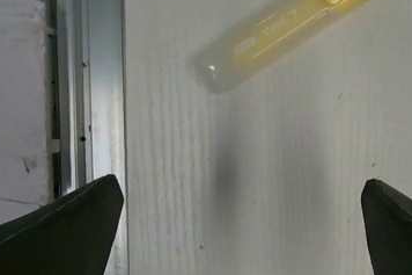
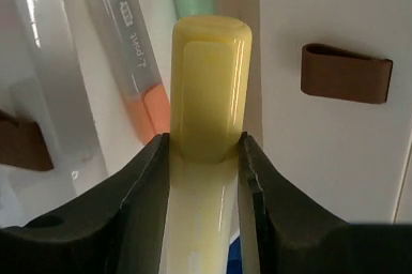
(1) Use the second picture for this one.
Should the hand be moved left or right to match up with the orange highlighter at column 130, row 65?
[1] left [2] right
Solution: [1]
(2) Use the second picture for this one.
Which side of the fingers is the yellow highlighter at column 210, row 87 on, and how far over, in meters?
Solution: Right 0.003m
